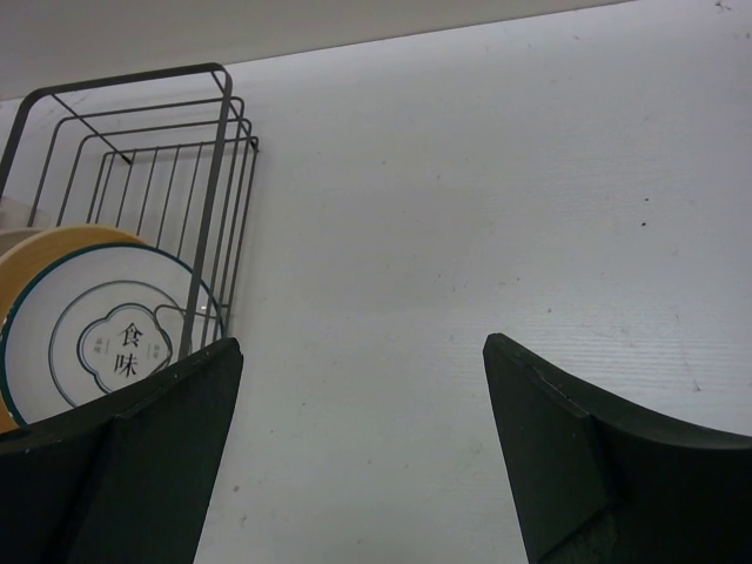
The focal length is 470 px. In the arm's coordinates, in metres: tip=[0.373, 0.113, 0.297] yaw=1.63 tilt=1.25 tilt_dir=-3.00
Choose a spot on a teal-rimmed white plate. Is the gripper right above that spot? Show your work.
Teal-rimmed white plate: pixel (95, 323)
Where the gripper would land: (452, 416)
Offset right in the image ≈ -0.265 m
Offset up in the image ≈ 0.070 m
Image right, in the arm's axes = (cos(yaw), sin(yaw)) = (cos(1.63), sin(1.63)) = (-0.059, 0.998)
Image up, in the arm's axes = (-sin(yaw), cos(yaw)) = (-0.998, -0.059)
Move = offset right · image right + offset up · image up = -0.265 · (-0.059, 0.998) + 0.070 · (-0.998, -0.059) = (-0.054, -0.269) m
Goal = tip + move = (0.373, 0.113) + (-0.054, -0.269) = (0.319, -0.156) m
Distance to move = √((-0.054)² + (-0.269)²) = 0.274 m
Lined up (within 0.02 m)? 0.274 ≥ 0.02, so no
